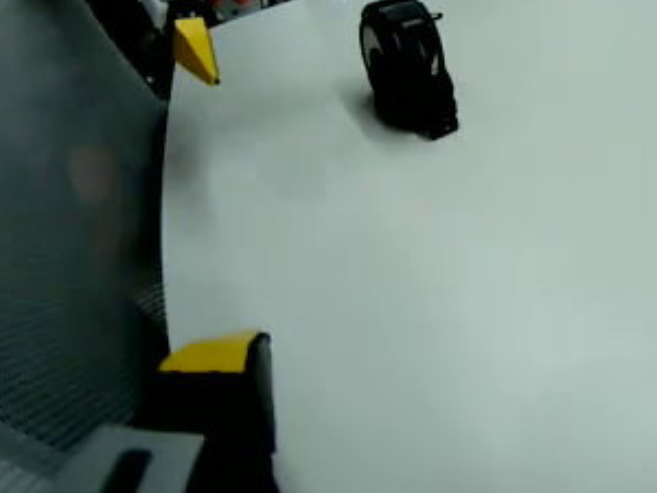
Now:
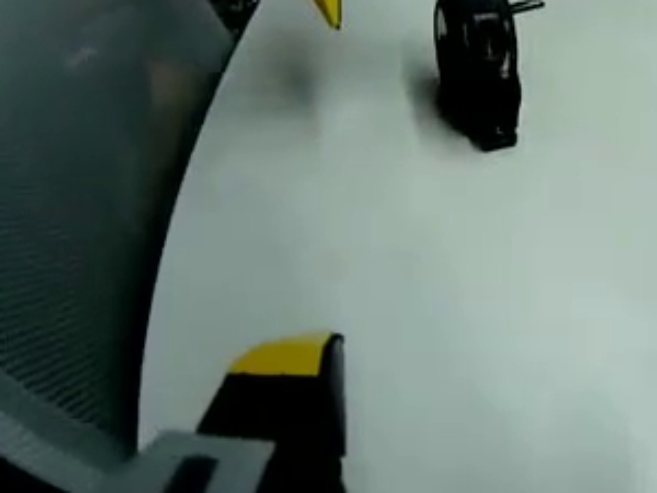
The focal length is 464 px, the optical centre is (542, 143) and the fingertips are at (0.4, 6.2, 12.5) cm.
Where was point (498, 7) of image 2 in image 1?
[420, 13]
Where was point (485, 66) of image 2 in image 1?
[419, 65]
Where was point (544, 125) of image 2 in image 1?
[476, 112]
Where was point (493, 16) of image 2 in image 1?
[419, 21]
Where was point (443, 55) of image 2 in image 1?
[373, 68]
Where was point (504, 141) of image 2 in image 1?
[449, 127]
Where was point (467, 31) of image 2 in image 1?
[398, 38]
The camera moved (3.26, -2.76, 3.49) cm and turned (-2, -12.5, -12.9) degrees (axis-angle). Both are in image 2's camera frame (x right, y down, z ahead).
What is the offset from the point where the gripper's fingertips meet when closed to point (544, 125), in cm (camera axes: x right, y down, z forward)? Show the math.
In image 1: (476, 112)
Lens distortion: small
Corrected for the turn = (476, 112) rotated by (2, 12.5, 12.9) degrees = (587, 93)
Shift in x = 587 - 544 = 43 px
Pixels from centre = 587 - 542 = 45 px
Depth = (focal length · move right - pixels from centre · move ahead) / shift = (464 · 3.26 - 45 · 3.49) / 43 = (1512.64 - 157.05) / 43 = 1355.59 / 43 = 31.5 cm
Right of the camera = (x - centre x) · depth / focal length = (544 - 542) · 31.5 / 464 = 0.1 cm
Down from the camera = (y - centre y) · depth / focal length = (125 - 143) · 31.5 / 464 = -1.2 cm
From the fingertips = (right, down, depth) - fingertips = (0.1, -1.2, 31.5) - (0.4, 6.2, 12.5) = (-0.3, -7.4, 19.0) cm
Between the fingers? no
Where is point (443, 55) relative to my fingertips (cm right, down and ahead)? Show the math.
In image 1: (373, 68)
Lens distortion: too large to triangulate
Depth by eye ≈ 30.8 cm
Right of the camera ≈ -6.8 cm
Down from the camera ≈ -6.0 cm
From the fingertips = (right, down, depth) - fingertips = (-6.8, -6.0, 30.8) - (0.4, 6.2, 12.5) = (-7.2, -12.2, 18.3) cm
Between the fingers? no
